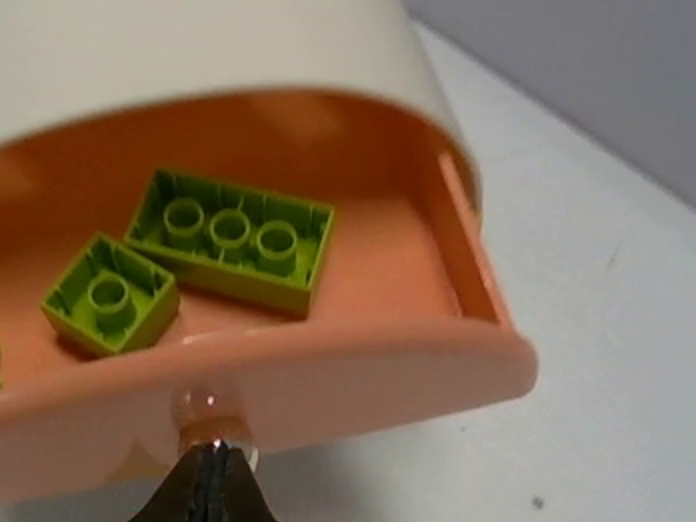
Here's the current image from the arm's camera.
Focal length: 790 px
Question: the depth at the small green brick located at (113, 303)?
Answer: ~10.3 inches

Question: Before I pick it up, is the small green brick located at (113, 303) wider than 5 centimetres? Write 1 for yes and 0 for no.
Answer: 0

